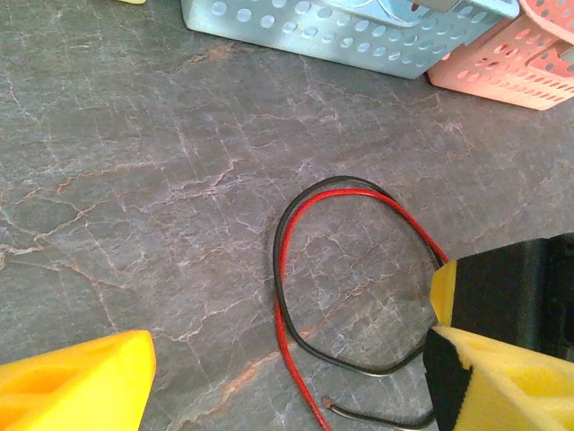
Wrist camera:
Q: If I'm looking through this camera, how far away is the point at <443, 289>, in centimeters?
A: 18
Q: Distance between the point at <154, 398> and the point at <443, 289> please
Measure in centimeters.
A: 14
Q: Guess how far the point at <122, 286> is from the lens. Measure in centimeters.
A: 15
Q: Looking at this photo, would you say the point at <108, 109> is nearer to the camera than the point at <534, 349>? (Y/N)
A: N
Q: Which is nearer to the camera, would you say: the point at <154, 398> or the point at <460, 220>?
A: point at <154, 398>
